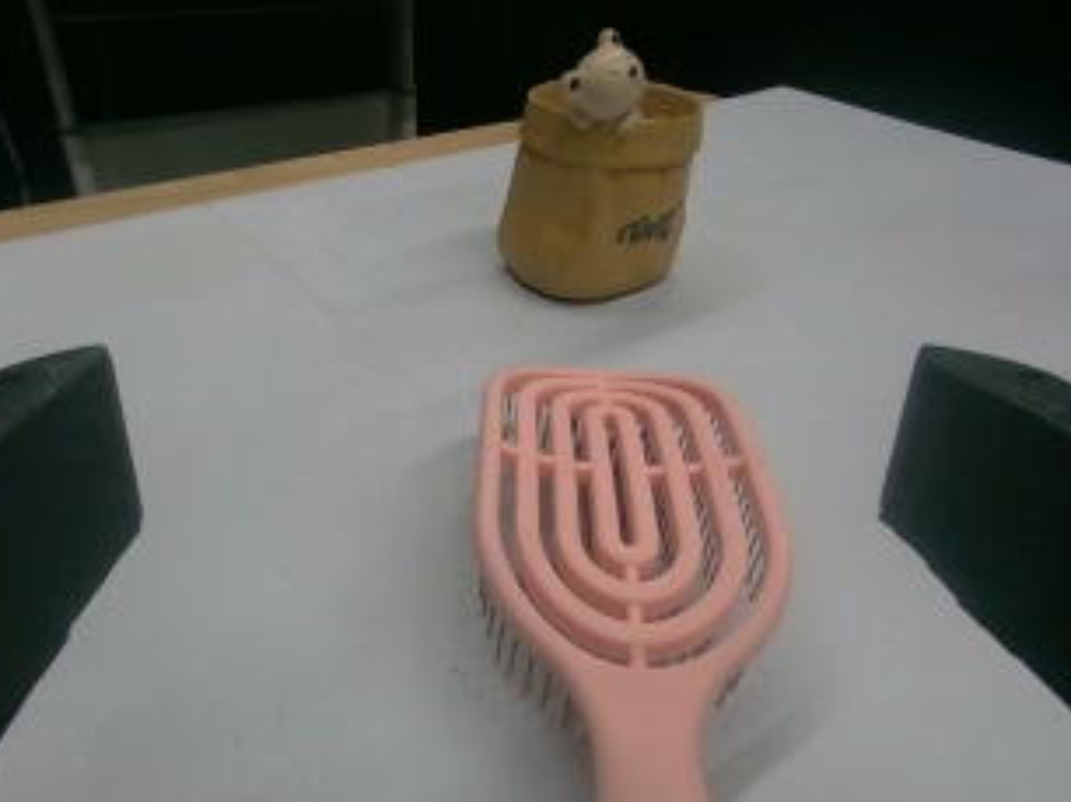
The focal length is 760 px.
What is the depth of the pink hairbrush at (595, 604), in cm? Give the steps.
Actual size ≈ 6.1 cm
Edges: (495, 604), (782, 604)
Size in the image = 782 - 495 = 287 px
Depth = focal length * actual size / size in the image = 760 * 6.1 / 287 = 16.2 cm
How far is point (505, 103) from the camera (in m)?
2.00
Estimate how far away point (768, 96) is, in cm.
65.7
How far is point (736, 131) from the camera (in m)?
0.57
